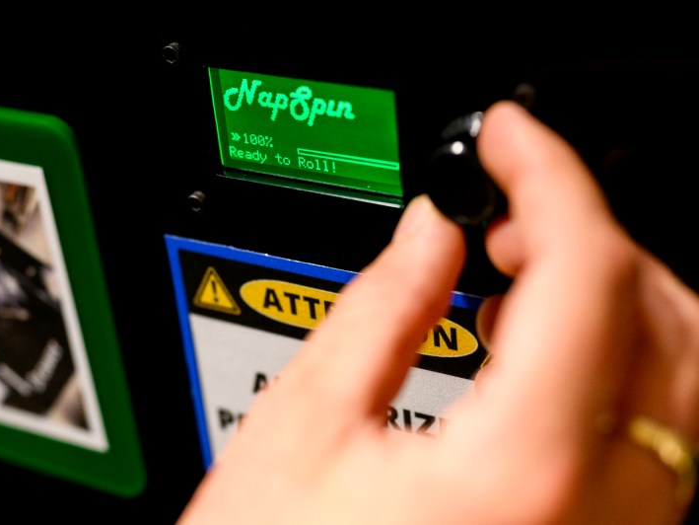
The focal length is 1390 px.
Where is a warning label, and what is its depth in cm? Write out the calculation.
Location: (276, 325)
Endpoints: (178, 313), (474, 372)
Size in pixels = sqrt((474 - 178)^2 + (372 - 313)^2) = 302 px
Physical size: about 8.4 cm
Distance from the camera = focal length * physical size / size in pixels = 1390 * 8.4 / 302 = 38.7 cm
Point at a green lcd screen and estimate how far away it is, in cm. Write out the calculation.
Location: (308, 131)
Endpoints: (215, 106), (398, 155)
Size in pixels = sqrt((398 - 215)^2 + (155 - 106)^2) = 189 px
Physical size: about 4.7 cm
Distance from the camera = focal length * physical size / size in pixels = 1390 * 4.7 / 189 = 34.6 cm
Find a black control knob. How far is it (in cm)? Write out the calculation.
Location: (461, 176)
Endpoints: (453, 121), (470, 224)
Size in pixels = sqrt((470 - 453)^2 + (224 - 121)^2) = 104 px
Physical size: about 2.3 cm
Distance from the camera = focal length * physical size / size in pixels = 1390 * 2.3 / 104 = 30.7 cm
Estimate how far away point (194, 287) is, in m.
0.393
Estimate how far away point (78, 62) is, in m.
0.368
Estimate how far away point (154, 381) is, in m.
0.422
